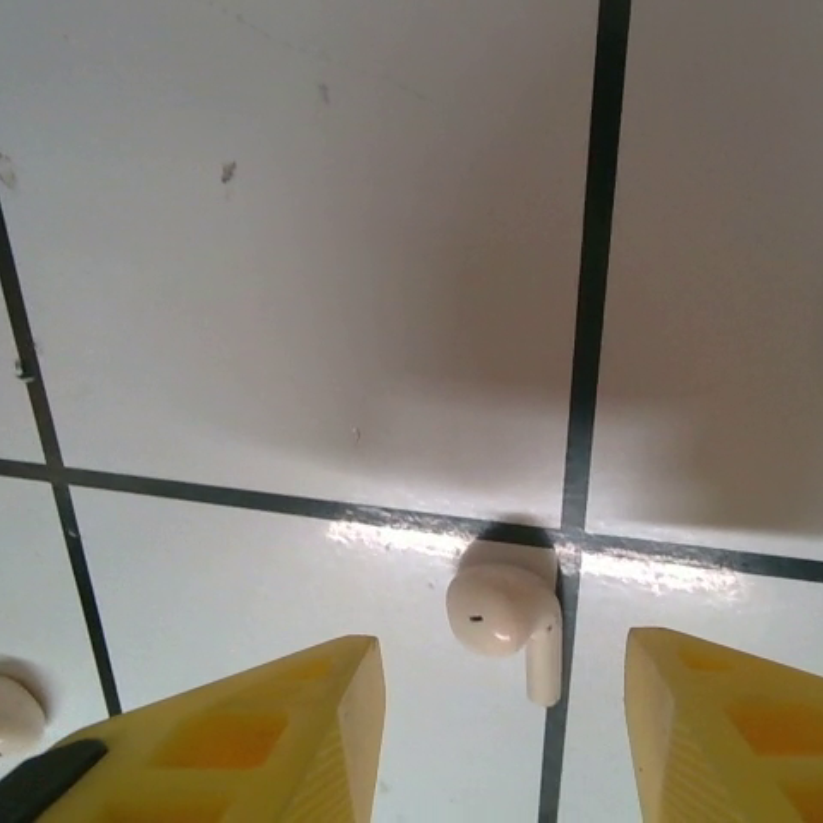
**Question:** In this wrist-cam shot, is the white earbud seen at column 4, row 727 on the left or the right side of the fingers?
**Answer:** left

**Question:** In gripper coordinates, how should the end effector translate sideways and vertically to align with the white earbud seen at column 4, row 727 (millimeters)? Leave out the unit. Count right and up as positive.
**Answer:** -110, -56

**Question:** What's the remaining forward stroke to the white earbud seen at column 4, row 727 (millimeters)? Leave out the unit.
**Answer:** 35

